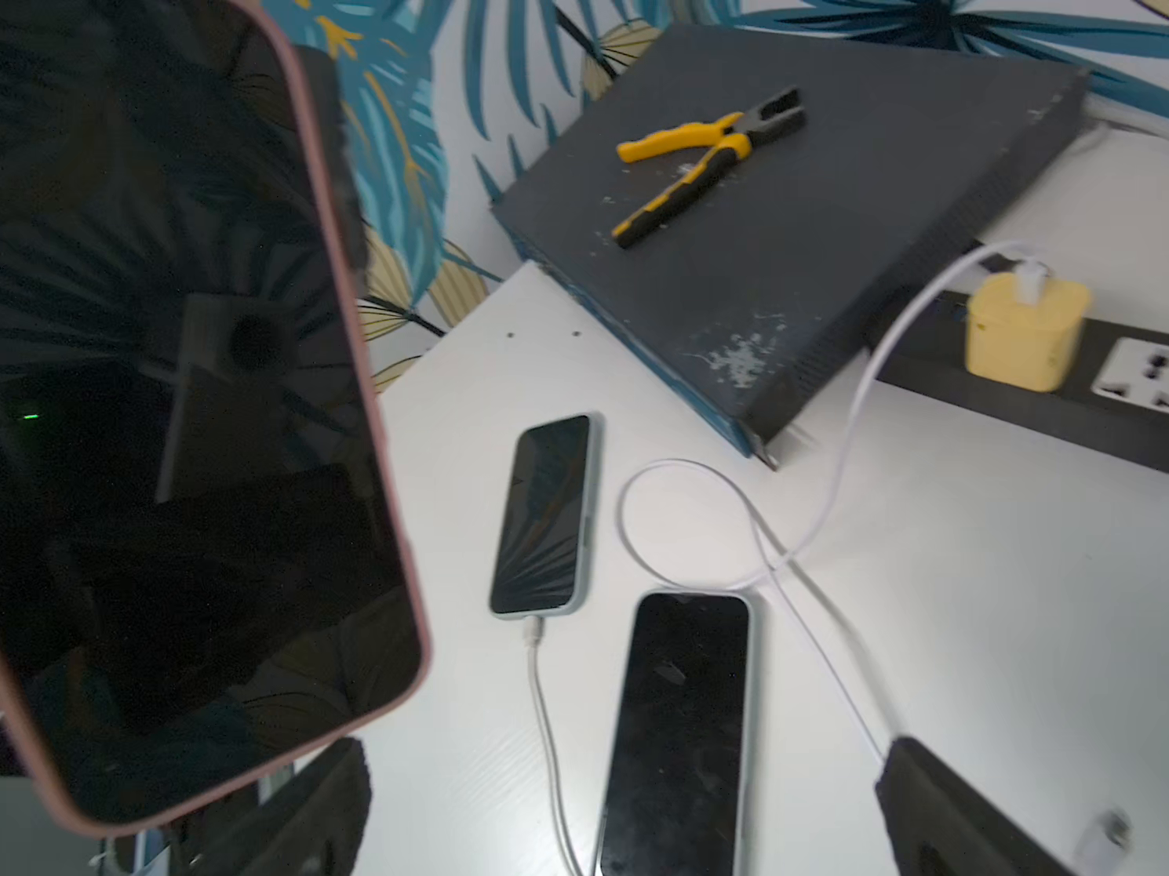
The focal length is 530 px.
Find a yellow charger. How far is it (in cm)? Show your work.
Location: (1023, 329)
Edges: (1004, 383), (1041, 264)
Span in the image = sqrt((1041 - 1004)^2 + (383 - 264)^2) = 125 px
Physical span ≈ 5.7 cm
Distance = focal length * physical span / span in the image = 530 * 5.7 / 125 = 24.2 cm
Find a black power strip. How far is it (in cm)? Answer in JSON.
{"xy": [1153, 422], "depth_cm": 23.4}
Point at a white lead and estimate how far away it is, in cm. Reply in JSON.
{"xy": [543, 707], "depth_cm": 32.5}
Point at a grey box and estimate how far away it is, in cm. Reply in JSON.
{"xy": [858, 245], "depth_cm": 32.8}
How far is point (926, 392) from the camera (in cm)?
31.4
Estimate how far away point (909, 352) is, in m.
0.30
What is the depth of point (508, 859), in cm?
29.0
